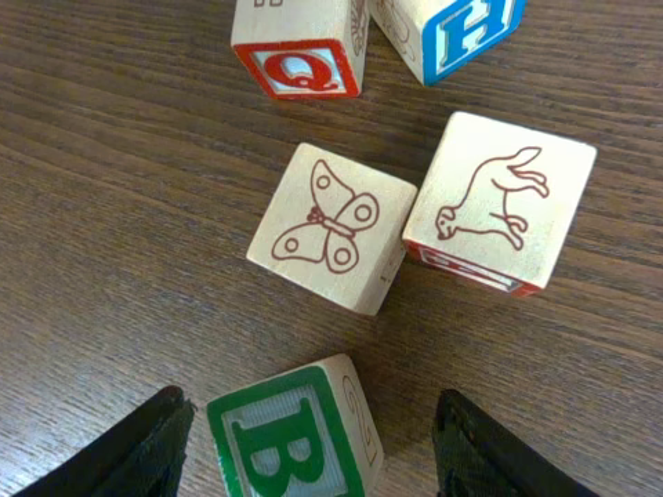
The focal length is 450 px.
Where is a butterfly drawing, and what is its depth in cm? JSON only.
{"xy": [344, 213], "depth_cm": 9.9}
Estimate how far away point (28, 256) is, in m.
0.161
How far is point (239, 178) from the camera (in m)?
0.142
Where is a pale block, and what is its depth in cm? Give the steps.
Location: (500, 192)
Opposite edges: (428, 174), (568, 227)
Size in pixels = √((568 - 428)² + (227 - 174)²) = 150 px
Physical size ≈ 2.9 cm
Distance from the camera = focal length × physical size / size in pixels = 450 × 2.9 / 150 = 8.7 cm
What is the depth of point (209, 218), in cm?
14.3
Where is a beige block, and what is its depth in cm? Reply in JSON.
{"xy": [299, 36], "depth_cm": 10.9}
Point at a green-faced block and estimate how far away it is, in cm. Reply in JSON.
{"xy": [299, 443], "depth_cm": 9.3}
